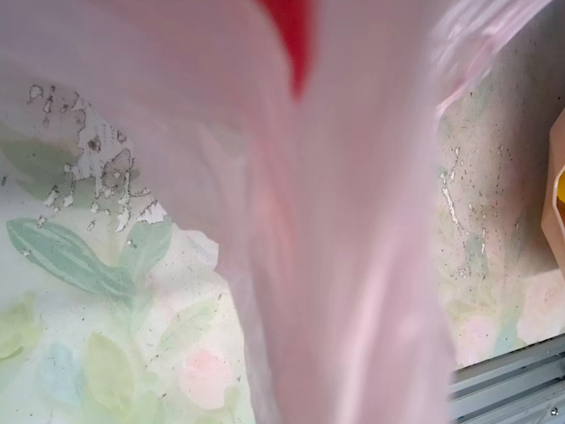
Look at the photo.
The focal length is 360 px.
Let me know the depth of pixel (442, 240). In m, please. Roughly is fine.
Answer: ~0.29 m.
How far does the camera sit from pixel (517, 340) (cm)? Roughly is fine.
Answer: ~35 cm.
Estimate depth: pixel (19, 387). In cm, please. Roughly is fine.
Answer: ~18 cm.
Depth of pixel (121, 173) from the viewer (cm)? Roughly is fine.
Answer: ~19 cm.
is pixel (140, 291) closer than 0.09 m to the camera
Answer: No.
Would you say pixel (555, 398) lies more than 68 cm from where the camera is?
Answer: No.
